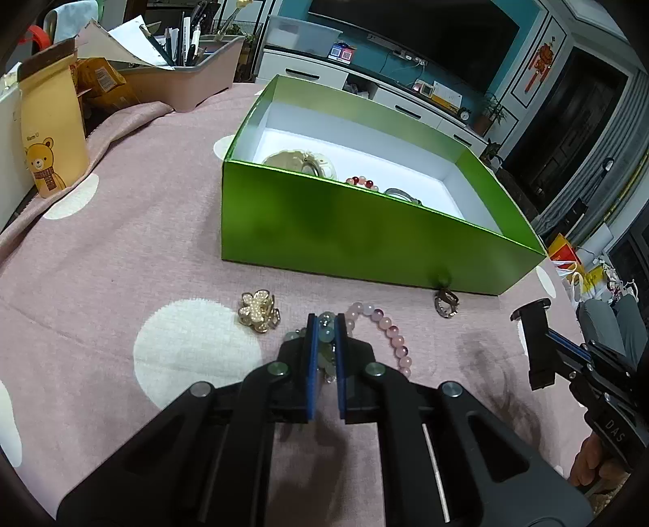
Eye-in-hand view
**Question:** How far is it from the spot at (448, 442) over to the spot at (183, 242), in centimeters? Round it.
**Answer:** 17 cm

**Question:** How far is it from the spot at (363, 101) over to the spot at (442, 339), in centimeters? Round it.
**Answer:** 26 cm

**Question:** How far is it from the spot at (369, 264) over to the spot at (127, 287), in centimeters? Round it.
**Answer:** 16 cm

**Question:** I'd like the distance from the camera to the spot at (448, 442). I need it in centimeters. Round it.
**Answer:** 5 cm

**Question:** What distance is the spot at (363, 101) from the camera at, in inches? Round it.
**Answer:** 10 in

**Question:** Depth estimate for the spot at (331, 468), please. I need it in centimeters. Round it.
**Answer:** 9 cm

